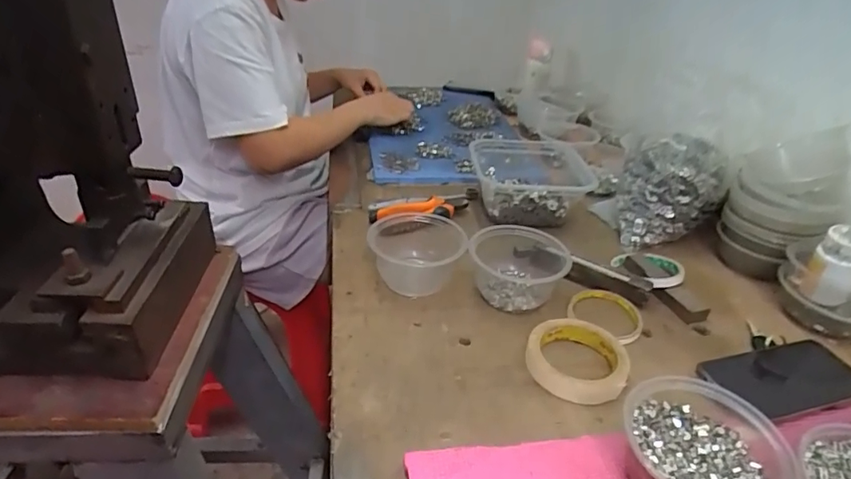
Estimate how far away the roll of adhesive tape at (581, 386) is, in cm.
51.2
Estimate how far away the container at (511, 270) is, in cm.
61.1
